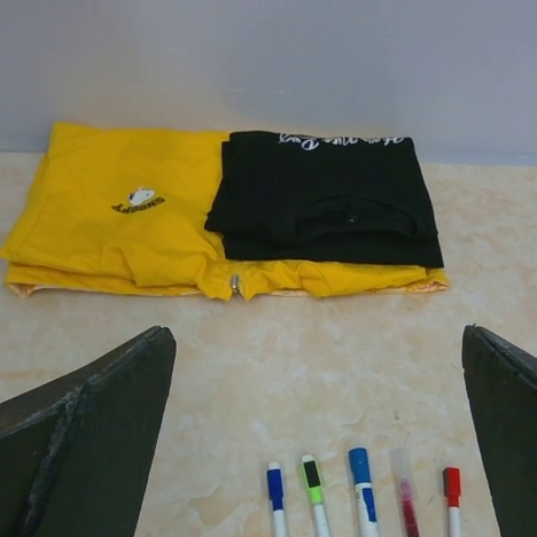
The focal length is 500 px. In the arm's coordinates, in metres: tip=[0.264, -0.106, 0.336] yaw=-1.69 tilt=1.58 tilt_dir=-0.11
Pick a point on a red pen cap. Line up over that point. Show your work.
Red pen cap: at (453, 479)
Spot straight below the gripper: below the picture
Gap right in the picture ≈ 0.165 m
Gap up in the picture ≈ 0.069 m
Picture right, in the arm's axes = (cos(yaw), sin(yaw)) = (cos(-1.69), sin(-1.69)) = (-0.119, -0.993)
Picture up, in the arm's axes = (-sin(yaw), cos(yaw)) = (0.993, -0.119)
Move = gap right × picture right + gap up × picture up = 0.165 × (-0.119, -0.993) + 0.069 × (0.993, -0.119) = (0.049, -0.172) m
Goal = tip + move = (0.264, -0.106) + (0.049, -0.172) = (0.313, -0.278) m
Length of the move = √(0.049² + (-0.172)²) = 0.179 m
Lined up already (within 0.02 m)? 0.179 ≥ 0.02, so no
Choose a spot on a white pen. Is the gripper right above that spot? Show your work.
White pen: at (358, 453)
Spot straight below the gripper: below the picture
Gap right in the picture ≈ 0.079 m
Gap up in the picture ≈ 0.087 m
Picture right, in the arm's axes = (cos(yaw), sin(yaw)) = (cos(-1.69), sin(-1.69)) = (-0.119, -0.993)
Picture up, in the arm's axes = (-sin(yaw), cos(yaw)) = (0.993, -0.119)
Move = gap right × picture right + gap up × picture up = 0.079 × (-0.119, -0.993) + 0.087 × (0.993, -0.119) = (0.077, -0.089) m
Goal = tip + move = (0.264, -0.106) + (0.077, -0.089) = (0.341, -0.195) m
Length of the move = √(0.077² + (-0.089)²) = 0.118 m
Lined up (within 0.02 m)? 0.118 ≥ 0.02, so no
